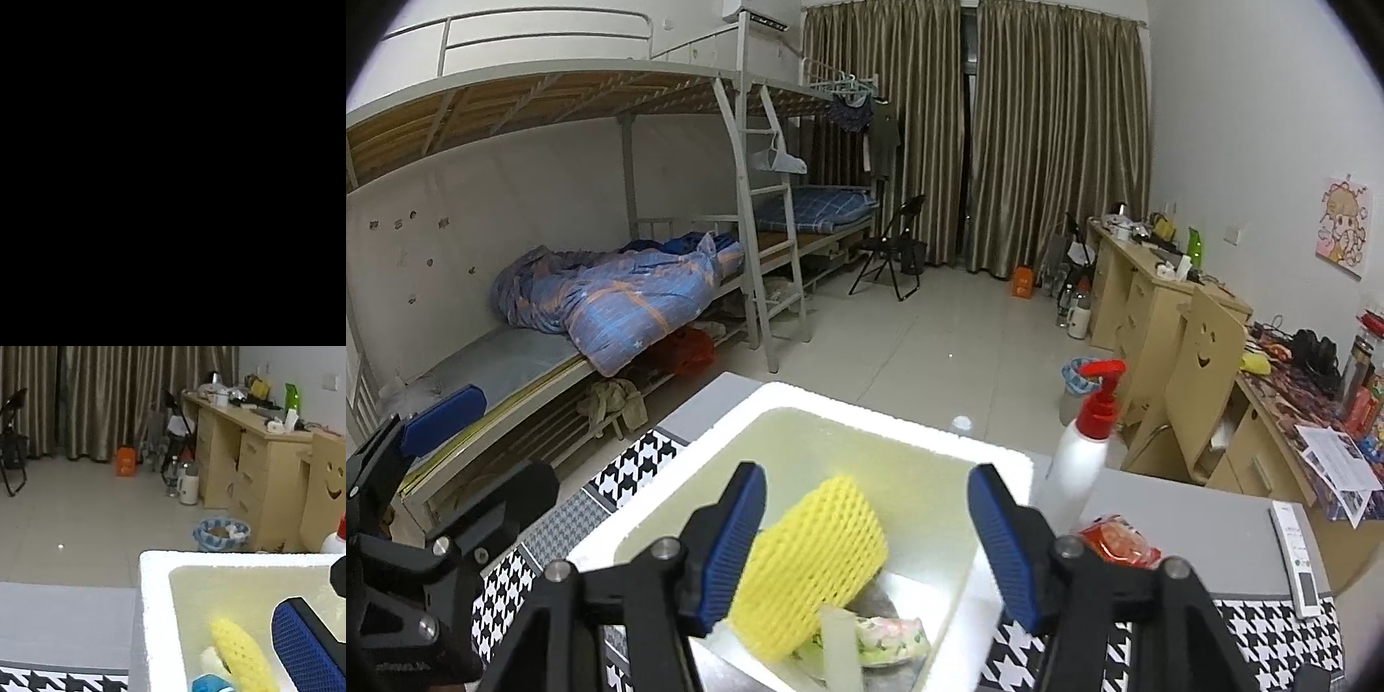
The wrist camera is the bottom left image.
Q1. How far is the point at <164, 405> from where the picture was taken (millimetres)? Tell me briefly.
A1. In this image, the depth of the point at <164, 405> is roughly 3428 millimetres.

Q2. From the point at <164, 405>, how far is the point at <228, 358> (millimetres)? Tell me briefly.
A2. The 3D distance between the point at <164, 405> and the point at <228, 358> comes to 871 millimetres.

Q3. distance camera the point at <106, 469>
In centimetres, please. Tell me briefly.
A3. Along the camera's viewing axis, the point at <106, 469> is 354.4 centimetres out.

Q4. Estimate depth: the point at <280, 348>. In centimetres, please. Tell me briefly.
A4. The distance from the camera to the point at <280, 348> is 279.2 centimetres.

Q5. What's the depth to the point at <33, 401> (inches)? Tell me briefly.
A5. In camera coordinates, the point at <33, 401> has a depth of 137.0 inches.

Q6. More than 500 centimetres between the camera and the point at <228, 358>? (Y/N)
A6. N

